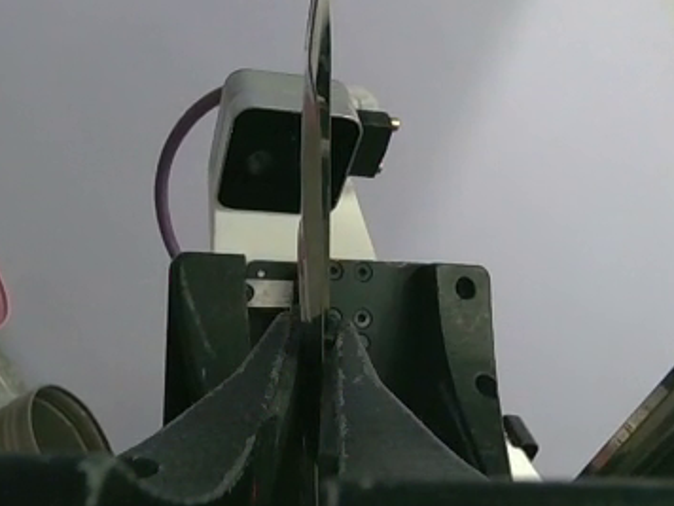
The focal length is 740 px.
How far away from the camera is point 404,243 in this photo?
2.964 ft

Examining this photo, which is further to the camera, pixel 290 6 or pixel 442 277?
pixel 290 6

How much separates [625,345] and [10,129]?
2.600ft

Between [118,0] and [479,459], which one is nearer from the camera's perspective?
[479,459]

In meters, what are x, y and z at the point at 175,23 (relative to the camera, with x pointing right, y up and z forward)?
(-0.186, 0.264, 0.851)

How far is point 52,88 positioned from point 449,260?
51.1 centimetres

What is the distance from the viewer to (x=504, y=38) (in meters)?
0.882

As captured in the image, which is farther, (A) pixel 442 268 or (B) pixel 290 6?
(B) pixel 290 6

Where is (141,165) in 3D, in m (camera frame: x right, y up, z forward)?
(-0.228, 0.102, 0.866)

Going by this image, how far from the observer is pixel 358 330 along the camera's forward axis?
23.5 centimetres

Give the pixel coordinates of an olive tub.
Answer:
(31, 431)

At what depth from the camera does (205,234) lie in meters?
0.872

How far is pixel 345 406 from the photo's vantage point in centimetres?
9.6

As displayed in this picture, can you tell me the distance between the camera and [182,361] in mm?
208

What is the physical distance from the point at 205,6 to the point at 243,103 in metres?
0.678

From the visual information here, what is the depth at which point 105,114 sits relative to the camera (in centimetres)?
86.0

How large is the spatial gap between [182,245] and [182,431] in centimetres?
80.3

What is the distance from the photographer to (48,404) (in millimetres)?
565
